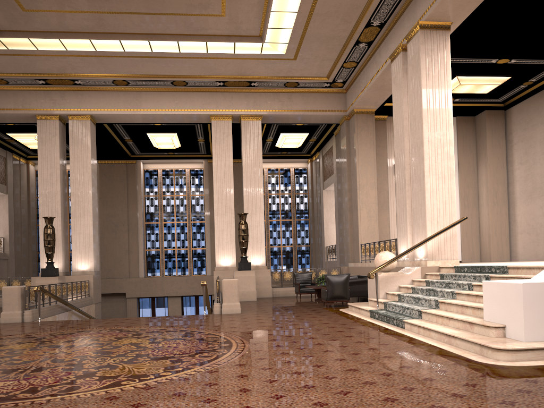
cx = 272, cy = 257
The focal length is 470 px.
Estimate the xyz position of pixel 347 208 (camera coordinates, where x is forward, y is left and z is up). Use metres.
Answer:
(16.74, -2.71, 1.76)

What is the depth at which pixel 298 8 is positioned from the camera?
11.4 meters

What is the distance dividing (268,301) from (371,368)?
31.2 ft

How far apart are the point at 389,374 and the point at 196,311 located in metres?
18.9

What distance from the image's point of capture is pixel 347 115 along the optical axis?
1662 centimetres

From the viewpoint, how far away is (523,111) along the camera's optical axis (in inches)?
620

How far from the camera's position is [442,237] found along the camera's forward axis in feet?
33.7

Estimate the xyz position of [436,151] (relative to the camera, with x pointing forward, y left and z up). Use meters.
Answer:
(10.30, -3.62, 2.33)

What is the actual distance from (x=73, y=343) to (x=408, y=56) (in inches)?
373

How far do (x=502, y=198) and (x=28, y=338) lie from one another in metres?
15.4

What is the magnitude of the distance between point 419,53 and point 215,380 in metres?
8.97

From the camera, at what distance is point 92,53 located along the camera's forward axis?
1338 cm

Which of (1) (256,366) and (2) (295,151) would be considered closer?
(1) (256,366)

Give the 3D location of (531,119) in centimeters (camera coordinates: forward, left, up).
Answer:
(1532, -850, 452)

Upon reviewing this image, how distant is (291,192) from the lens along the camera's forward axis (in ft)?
78.4

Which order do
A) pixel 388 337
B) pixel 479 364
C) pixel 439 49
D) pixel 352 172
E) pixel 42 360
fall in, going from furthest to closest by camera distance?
pixel 352 172, pixel 439 49, pixel 388 337, pixel 42 360, pixel 479 364

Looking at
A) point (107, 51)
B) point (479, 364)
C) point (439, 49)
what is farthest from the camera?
point (107, 51)

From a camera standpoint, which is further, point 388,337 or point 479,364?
point 388,337

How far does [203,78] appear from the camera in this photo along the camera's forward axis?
15.2 m

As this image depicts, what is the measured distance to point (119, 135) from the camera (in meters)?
18.9

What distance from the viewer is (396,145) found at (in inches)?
468

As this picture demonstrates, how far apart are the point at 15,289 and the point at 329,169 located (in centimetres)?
1373

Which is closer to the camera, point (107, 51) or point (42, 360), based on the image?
point (42, 360)
